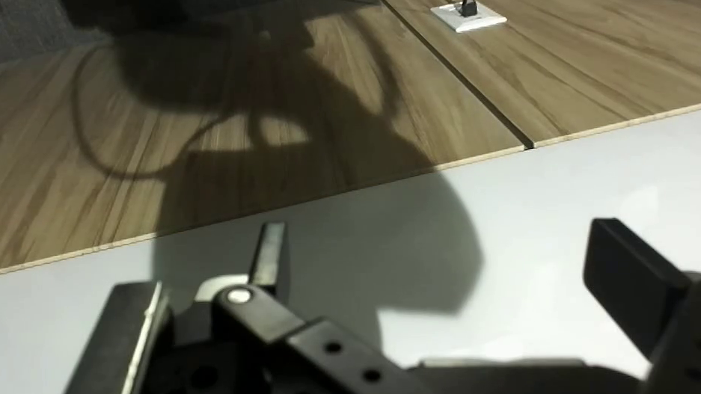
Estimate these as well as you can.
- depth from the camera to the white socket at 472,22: 0.89 m
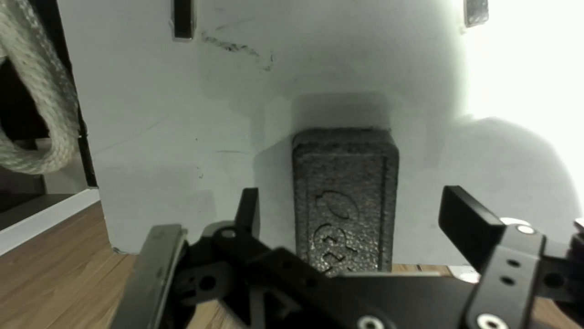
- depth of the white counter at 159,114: 0.19 m
